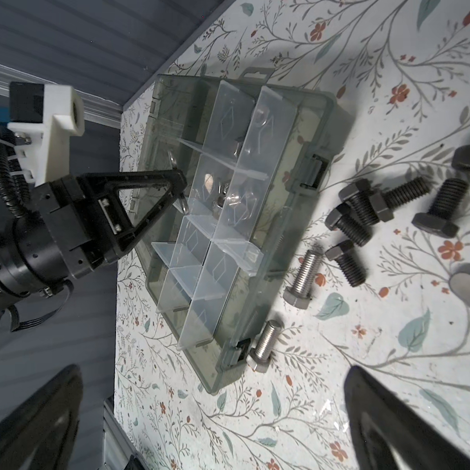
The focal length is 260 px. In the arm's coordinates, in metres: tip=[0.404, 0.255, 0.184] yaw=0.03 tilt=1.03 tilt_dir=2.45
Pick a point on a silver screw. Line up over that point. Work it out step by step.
Silver screw: pixel (296, 296)
Where the gripper would land: (386, 317)
Offset right in the image ≈ -0.064 m
Offset up in the image ≈ 0.012 m
Image right, in the arm's axes = (cos(yaw), sin(yaw)) = (cos(0.03), sin(0.03)) = (1.000, 0.030)
Image up, in the arm's axes = (-sin(yaw), cos(yaw)) = (-0.030, 1.000)
Move = offset right × image right + offset up × image up = -0.064 × (1.000, 0.030) + 0.012 × (-0.030, 1.000) = (-0.064, 0.010) m
Target = tip + move = (0.404, 0.255) + (-0.064, 0.010) = (0.340, 0.265) m
Length of the move = √((-0.064)² + 0.010²) = 0.065 m
Lined up already (within 0.02 m)? 0.065 ≥ 0.02, so no
